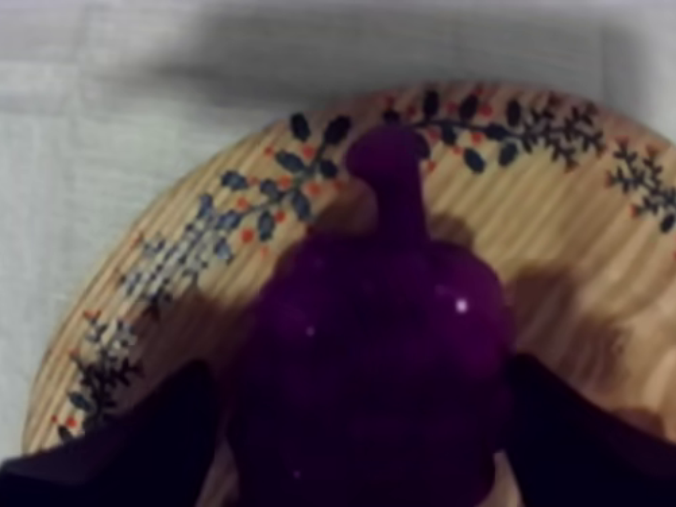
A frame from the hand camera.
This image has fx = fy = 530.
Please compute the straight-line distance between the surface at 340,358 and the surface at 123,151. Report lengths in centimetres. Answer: 9.3 centimetres
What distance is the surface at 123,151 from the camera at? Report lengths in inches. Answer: 5.8 inches
